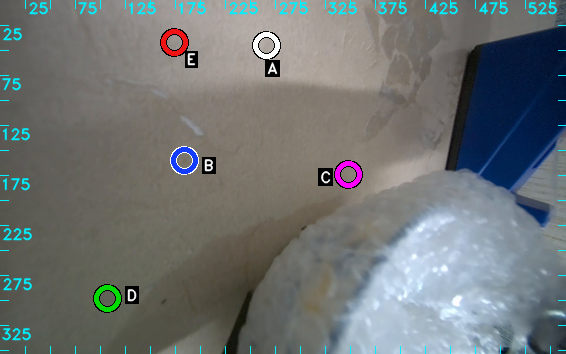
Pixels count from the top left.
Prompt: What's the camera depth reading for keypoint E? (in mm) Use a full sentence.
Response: The camera depth at keypoint E is 64mm.

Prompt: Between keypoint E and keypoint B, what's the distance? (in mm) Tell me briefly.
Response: Straight-line distance, keypoint E to keypoint B: 36mm.

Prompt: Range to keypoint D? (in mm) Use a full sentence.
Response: The camera depth at keypoint D is 68mm.

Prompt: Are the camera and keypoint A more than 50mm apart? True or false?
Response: true

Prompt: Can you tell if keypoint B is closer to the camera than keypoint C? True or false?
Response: true

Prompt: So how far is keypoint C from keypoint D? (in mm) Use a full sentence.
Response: Keypoint D lies at a distance from keypoint C of about 122mm.

